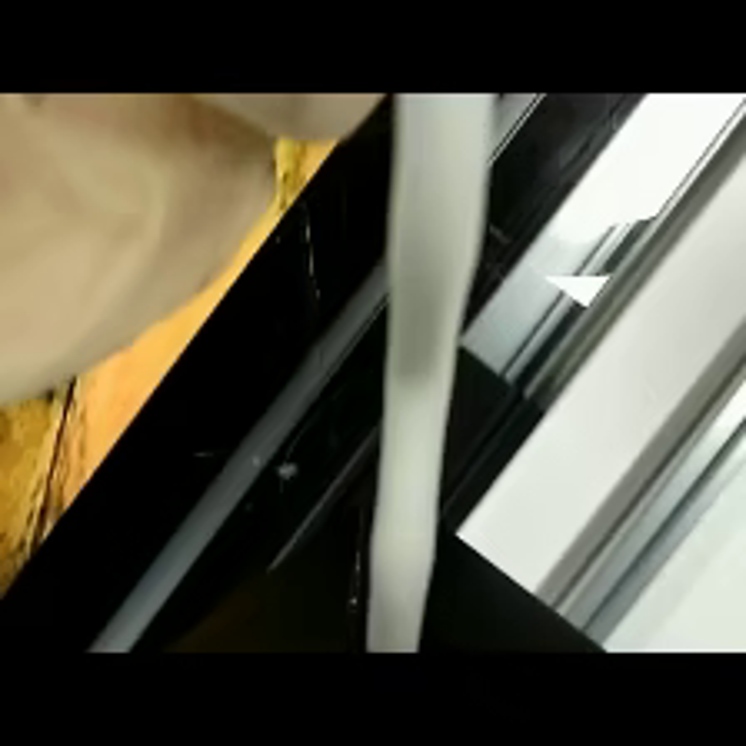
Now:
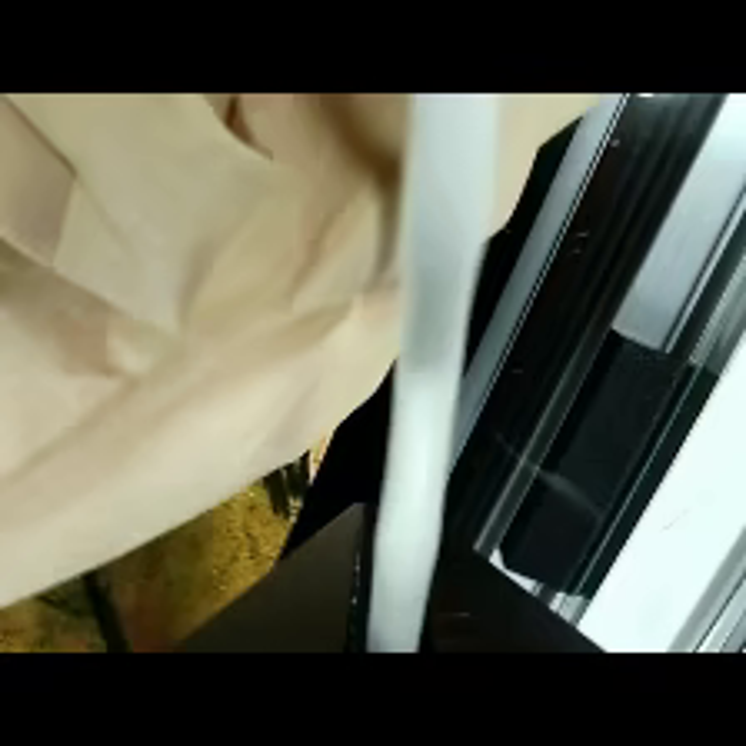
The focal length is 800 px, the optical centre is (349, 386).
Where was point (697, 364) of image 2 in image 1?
[519, 399]
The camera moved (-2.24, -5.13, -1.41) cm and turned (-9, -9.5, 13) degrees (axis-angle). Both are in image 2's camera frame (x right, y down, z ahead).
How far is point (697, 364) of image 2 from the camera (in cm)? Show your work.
In image 1: (519, 399)
Lens distortion: small
With the camera's turn undone = (519, 399) rotated by (9, 9.5, -13) degrees = (650, 214)
Parallax in y = 214 - 364 = -150 px
Pixels from centre = 214 - 386 = -172 px
Depth = (focal length * move down - pixels from centre * move ahead) / parallax = (800 * (-5.13) - (-172) * (-1.41)) / (-150) = (-4104 - 242.52) / (-150) = -4346.52 / (-150) = 29.0 cm
